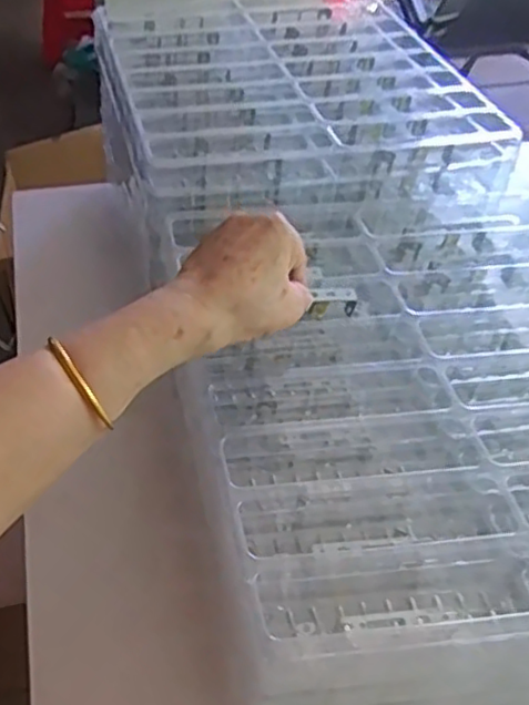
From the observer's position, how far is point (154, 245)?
2.280ft

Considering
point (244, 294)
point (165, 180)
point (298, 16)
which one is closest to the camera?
point (244, 294)

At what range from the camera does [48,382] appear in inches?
15.56

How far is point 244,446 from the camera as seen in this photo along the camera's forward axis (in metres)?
0.496

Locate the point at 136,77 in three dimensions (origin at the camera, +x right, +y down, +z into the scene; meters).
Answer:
(-0.145, -0.289, 0.850)

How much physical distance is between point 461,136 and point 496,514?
16.39 inches

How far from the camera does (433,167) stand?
0.753 m

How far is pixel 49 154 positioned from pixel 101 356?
1.733 meters

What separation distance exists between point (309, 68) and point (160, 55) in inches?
6.76

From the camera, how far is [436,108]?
828 mm

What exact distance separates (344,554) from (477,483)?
101 millimetres

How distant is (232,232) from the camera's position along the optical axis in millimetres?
484

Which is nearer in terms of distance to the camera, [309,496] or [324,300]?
[309,496]

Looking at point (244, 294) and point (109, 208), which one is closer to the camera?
point (244, 294)

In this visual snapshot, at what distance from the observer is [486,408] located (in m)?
0.557

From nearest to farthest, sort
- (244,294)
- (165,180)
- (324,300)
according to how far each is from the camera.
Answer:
1. (244,294)
2. (324,300)
3. (165,180)

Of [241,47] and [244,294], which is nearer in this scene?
[244,294]

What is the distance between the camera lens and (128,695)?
48.1cm

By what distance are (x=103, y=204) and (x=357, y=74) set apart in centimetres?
35.0

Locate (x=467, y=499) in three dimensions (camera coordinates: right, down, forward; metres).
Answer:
(0.130, 0.098, 0.478)

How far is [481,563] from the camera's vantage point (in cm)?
43.7

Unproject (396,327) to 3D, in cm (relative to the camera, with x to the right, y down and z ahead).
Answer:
(10.0, -1.4, 59.8)

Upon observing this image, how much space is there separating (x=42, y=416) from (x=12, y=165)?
1.757m
